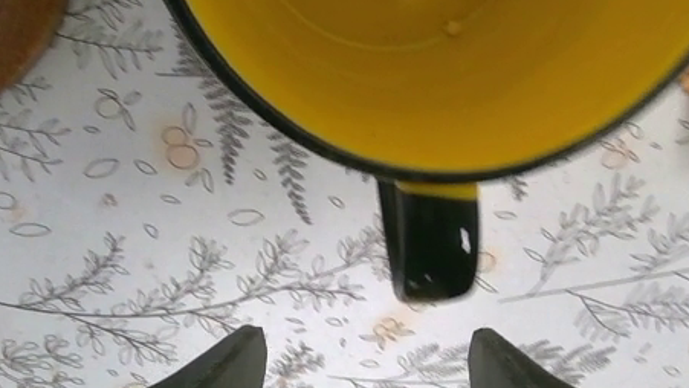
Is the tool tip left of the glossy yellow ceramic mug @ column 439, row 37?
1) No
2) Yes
2)

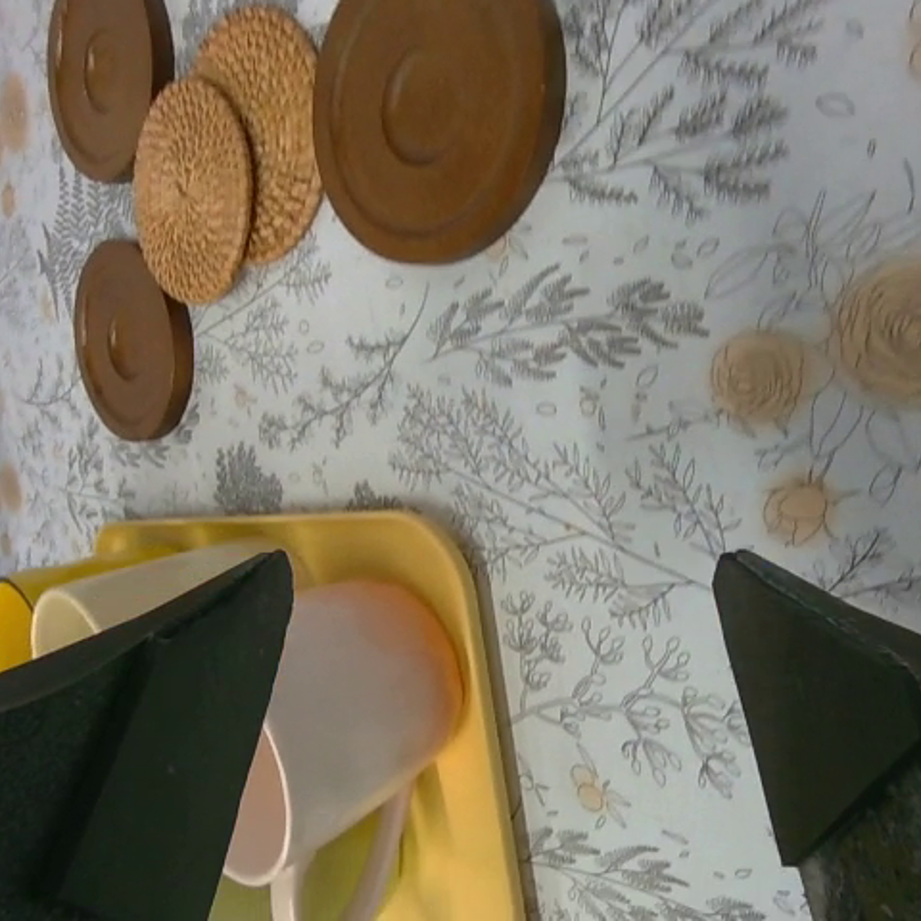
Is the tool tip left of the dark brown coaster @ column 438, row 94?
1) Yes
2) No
2)

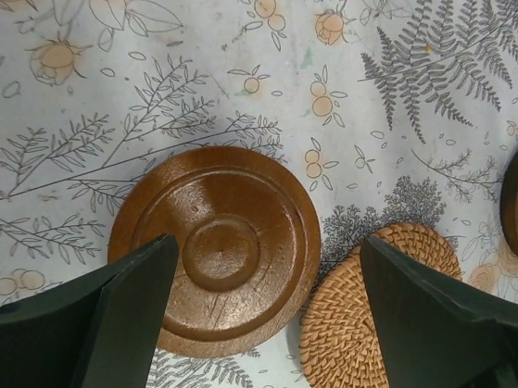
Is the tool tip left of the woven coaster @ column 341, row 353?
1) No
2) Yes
2)

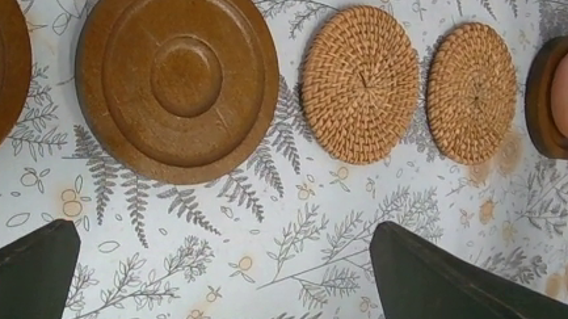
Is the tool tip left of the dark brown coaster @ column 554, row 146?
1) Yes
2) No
1)

